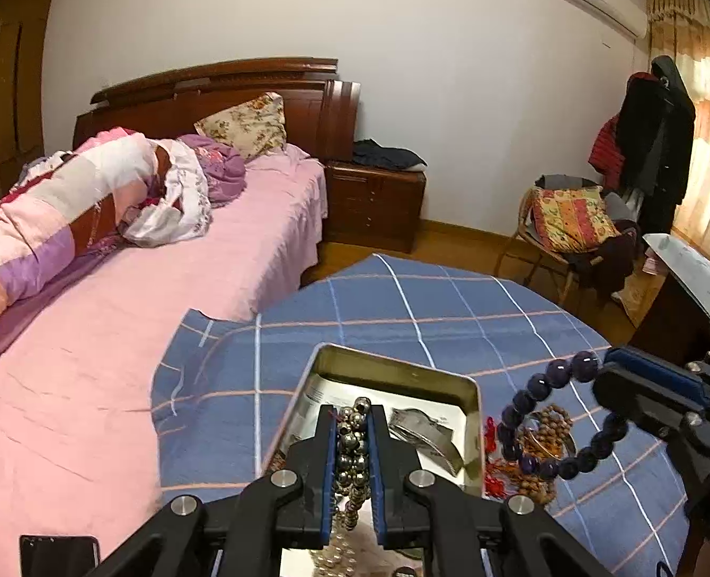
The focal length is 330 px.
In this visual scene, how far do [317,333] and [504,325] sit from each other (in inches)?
9.93

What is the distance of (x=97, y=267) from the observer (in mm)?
672

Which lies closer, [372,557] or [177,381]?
[372,557]

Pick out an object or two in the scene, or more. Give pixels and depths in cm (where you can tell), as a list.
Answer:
- open tin (472, 390): 26.6 cm
- silver bead chain (353, 443)
- blue checked tablecloth (398, 316): 39.5 cm

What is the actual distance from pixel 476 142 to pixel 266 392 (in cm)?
208.9

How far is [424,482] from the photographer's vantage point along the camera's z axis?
7.0 cm

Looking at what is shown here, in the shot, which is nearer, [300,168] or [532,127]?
[300,168]

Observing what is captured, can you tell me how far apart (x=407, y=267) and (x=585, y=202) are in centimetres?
138.7

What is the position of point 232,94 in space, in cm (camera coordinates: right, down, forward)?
(-67.4, -113.0, 153.1)

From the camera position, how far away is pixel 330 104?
5.203ft

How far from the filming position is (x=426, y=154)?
1938 millimetres

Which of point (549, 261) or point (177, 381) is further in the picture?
point (549, 261)

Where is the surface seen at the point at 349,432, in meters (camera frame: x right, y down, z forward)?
(-0.002, 0.050, 0.107)

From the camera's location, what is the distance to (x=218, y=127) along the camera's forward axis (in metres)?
1.46

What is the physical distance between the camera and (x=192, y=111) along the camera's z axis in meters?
1.55

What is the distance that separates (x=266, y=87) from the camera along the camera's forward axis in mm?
1545

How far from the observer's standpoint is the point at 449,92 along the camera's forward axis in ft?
5.56

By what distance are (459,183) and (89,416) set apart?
7.204 ft
